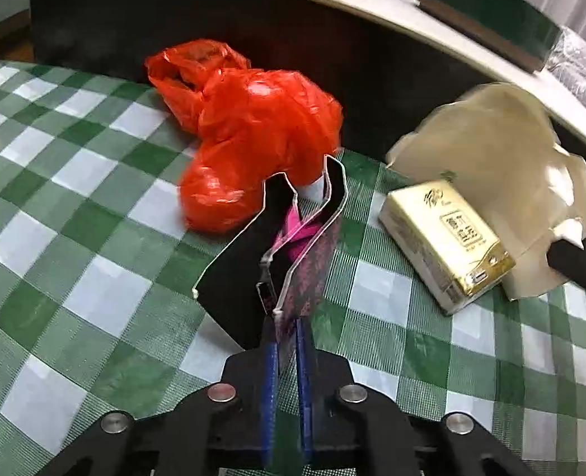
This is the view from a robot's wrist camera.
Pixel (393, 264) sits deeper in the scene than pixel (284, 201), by 4.0 cm.
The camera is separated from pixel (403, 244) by 18.6 cm.
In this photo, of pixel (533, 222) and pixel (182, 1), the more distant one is pixel (182, 1).
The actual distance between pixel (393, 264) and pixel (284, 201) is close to 7.7 cm.
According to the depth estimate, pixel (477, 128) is 16.4 cm from the camera.
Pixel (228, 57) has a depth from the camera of 17.9 cm.
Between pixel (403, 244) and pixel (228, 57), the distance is 14.7 cm.
